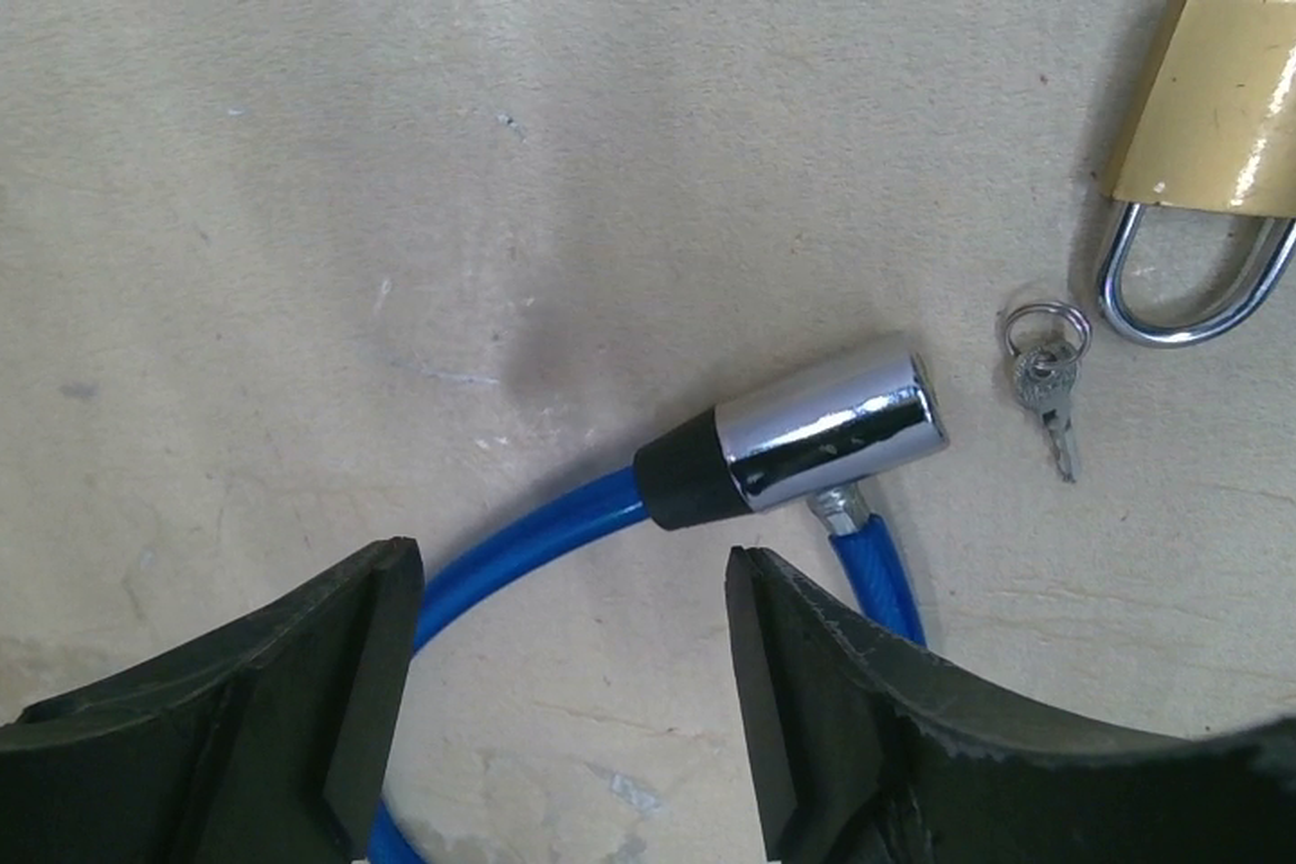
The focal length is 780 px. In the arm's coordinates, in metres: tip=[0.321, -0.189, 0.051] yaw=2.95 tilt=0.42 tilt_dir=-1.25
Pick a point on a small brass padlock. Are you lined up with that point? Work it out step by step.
Small brass padlock: at (1239, 144)
Spot straight below the gripper: (606, 484)
Offset right in the picture ≈ 0.102 m
Offset up in the picture ≈ 0.076 m
Picture right, in the arm's axes = (cos(yaw), sin(yaw)) = (cos(2.95), sin(2.95)) = (-0.982, 0.190)
Picture up, in the arm's axes = (-sin(yaw), cos(yaw)) = (-0.190, -0.982)
Move = offset right × picture right + offset up × picture up = 0.102 × (-0.982, 0.190) + 0.076 × (-0.190, -0.982) = (-0.115, -0.055) m
New position = tip + move = (0.321, -0.189) + (-0.115, -0.055) = (0.206, -0.244) m
Distance to move = √((-0.115)² + (-0.055)²) = 0.127 m
Lined up (within 0.02 m)? 0.127 ≥ 0.02, so no
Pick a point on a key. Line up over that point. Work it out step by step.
Key: at (1043, 386)
Spot straight below the gripper: (606, 484)
Offset right in the picture ≈ 0.087 m
Offset up in the picture ≈ 0.029 m
Picture right, in the arm's axes = (cos(yaw), sin(yaw)) = (cos(2.95), sin(2.95)) = (-0.982, 0.190)
Picture up, in the arm's axes = (-sin(yaw), cos(yaw)) = (-0.190, -0.982)
Move = offset right × picture right + offset up × picture up = 0.087 × (-0.982, 0.190) + 0.029 × (-0.190, -0.982) = (-0.091, -0.012) m
New position = tip + move = (0.321, -0.189) + (-0.091, -0.012) = (0.230, -0.201) m
Distance to move = √((-0.091)² + (-0.012)²) = 0.092 m
Lined up already (within 0.02 m)? 0.092 ≥ 0.02, so no
